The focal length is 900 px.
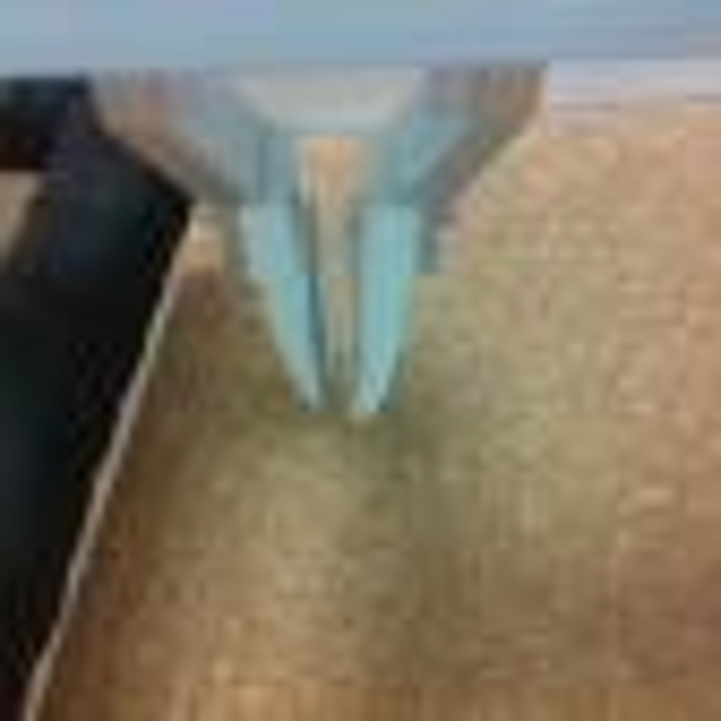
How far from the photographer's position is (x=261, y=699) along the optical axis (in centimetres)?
27.7

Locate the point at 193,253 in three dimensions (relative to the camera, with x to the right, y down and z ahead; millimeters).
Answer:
(-78, -49, 403)

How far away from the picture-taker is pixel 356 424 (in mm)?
331

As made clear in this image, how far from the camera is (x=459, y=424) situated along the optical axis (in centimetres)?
32.2

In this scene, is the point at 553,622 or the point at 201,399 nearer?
the point at 553,622

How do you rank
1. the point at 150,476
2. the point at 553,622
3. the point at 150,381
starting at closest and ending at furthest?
the point at 553,622, the point at 150,476, the point at 150,381

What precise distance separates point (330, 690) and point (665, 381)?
153 mm

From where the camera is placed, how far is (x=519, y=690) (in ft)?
0.864

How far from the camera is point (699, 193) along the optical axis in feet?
1.187

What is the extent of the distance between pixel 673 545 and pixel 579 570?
0.098 feet

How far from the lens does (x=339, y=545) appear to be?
30.3cm

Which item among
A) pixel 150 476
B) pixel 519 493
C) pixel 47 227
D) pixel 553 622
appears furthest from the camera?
pixel 150 476

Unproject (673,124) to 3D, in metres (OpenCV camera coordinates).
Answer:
(0.129, -0.101, 0.387)

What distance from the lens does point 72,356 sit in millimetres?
160

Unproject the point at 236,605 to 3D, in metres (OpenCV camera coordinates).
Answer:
(-0.044, 0.080, 0.298)

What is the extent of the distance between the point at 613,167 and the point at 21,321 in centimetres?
28.5

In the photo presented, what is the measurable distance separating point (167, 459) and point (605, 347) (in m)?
0.167

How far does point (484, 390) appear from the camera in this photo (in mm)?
328

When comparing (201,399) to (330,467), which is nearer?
(330,467)

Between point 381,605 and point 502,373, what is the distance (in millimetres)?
97

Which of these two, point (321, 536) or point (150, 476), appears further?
point (150, 476)

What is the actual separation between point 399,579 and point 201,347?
5.26 inches

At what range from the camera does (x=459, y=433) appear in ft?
1.050
